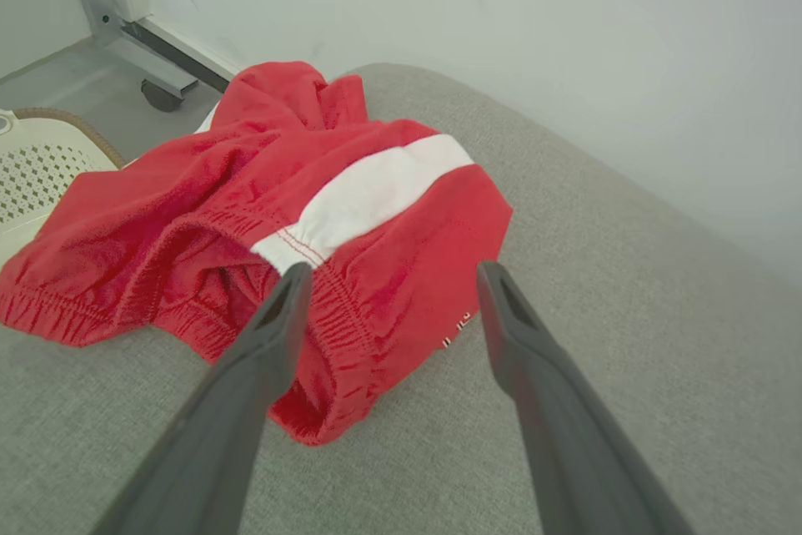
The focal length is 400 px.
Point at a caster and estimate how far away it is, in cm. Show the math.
Pixel: (164, 102)
Endpoints: (141, 88), (177, 108)
Apparent size = sqrt((177 - 141)**2 + (108 - 88)**2) = 41 px
Actual size ~ 7.0 cm
Distance = focal length * actual size / apparent size = 400 * 7.0 / 41 = 68.3 cm
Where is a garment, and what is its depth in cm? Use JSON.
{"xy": [338, 192], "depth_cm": 16.5}
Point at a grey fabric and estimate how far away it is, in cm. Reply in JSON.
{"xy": [764, 402], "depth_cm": 22.3}
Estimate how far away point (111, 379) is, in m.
0.168
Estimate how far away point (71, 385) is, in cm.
16.5
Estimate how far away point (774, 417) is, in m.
0.218
